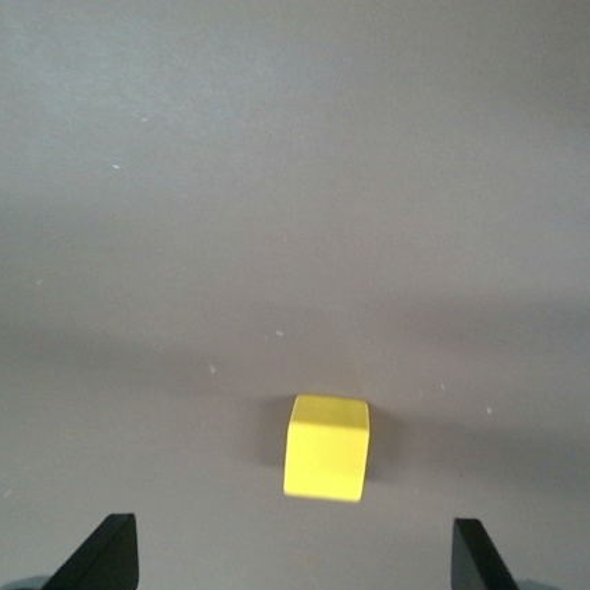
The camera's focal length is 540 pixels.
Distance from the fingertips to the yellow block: 165 mm.
